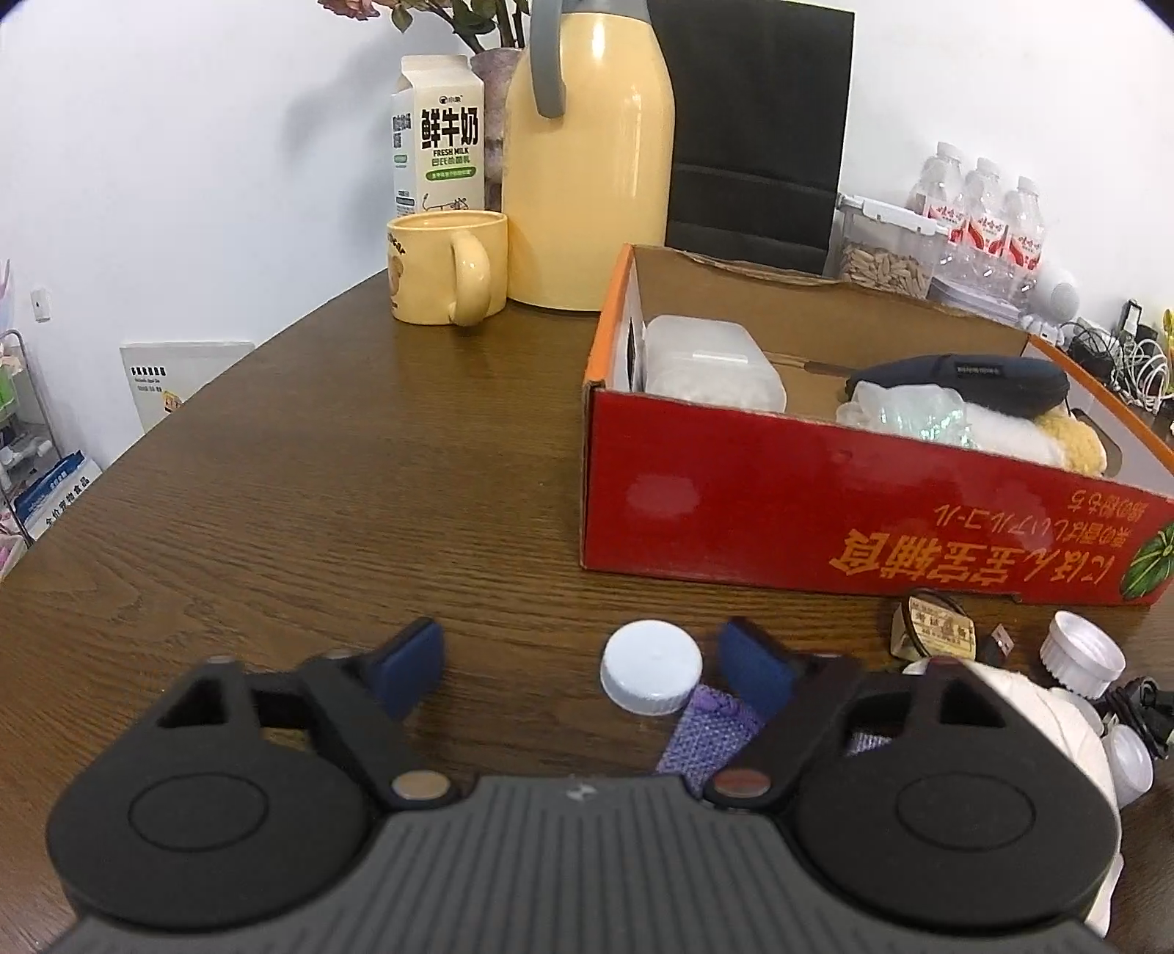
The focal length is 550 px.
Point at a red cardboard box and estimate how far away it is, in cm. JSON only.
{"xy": [690, 492], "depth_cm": 16.4}
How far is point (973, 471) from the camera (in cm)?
14.4
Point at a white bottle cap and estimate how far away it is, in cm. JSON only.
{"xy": [650, 671], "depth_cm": 15.0}
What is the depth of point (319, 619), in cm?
16.8
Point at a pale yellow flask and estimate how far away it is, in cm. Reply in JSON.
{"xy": [588, 104], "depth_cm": 32.5}
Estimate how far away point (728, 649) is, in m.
0.137
